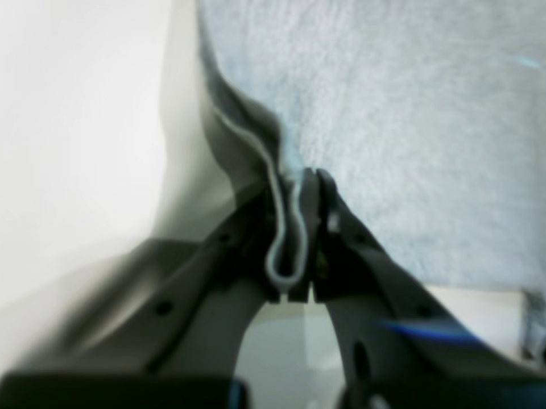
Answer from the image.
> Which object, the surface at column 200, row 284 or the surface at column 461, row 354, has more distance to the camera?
The surface at column 200, row 284
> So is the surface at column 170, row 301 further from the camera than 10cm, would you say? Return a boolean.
False
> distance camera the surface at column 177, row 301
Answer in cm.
6.7cm
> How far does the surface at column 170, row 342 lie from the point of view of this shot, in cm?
5.7cm
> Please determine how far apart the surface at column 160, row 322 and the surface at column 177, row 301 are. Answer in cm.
0.6cm
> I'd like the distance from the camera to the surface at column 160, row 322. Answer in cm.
6.2cm
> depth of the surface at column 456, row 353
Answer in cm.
5.1cm
